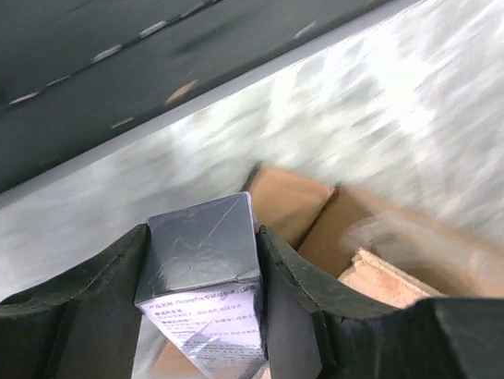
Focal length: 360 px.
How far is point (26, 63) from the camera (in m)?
0.138
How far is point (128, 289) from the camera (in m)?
0.111
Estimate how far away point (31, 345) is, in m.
0.055
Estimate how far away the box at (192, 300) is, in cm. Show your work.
Actual size ≈ 4.1 cm
Edges: (138, 306), (261, 293)
Size in pixels = √((261 − 138)² + (306 − 293)²) = 124 px
Distance = focal length × actual size / size in pixels = 360 × 4.1 / 124 = 11.9 cm
